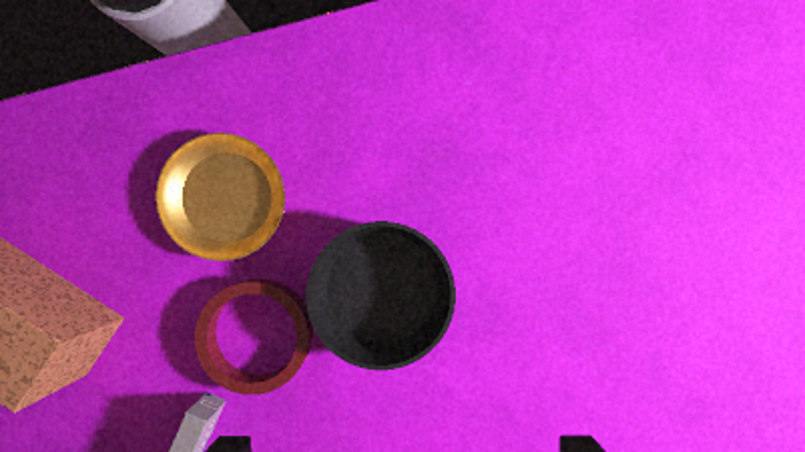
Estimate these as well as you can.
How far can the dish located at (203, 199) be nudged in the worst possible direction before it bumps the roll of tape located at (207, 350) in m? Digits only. 0.021
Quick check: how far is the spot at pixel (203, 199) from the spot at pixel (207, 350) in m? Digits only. 0.130
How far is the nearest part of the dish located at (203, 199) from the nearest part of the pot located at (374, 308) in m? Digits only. 0.049
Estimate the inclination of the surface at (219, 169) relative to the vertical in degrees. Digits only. 90
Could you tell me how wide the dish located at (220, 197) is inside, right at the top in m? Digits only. 0.106
